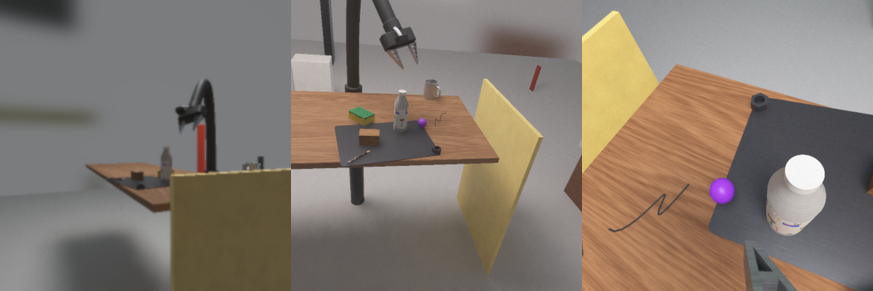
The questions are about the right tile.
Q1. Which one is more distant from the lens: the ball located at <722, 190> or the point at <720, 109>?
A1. point at <720, 109>

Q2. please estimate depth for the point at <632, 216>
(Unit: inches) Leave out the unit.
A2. 14.0

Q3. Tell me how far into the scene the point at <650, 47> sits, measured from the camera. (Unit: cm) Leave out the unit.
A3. 199.1

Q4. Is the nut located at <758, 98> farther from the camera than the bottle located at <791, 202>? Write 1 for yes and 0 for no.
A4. 1

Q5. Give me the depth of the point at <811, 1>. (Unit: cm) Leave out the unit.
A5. 197.1

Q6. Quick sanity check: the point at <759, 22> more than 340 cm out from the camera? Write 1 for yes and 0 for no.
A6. 0

